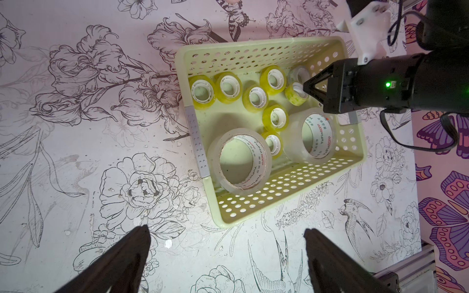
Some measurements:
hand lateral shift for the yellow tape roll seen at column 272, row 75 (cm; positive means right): +9
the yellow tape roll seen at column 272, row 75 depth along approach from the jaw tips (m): 0.27
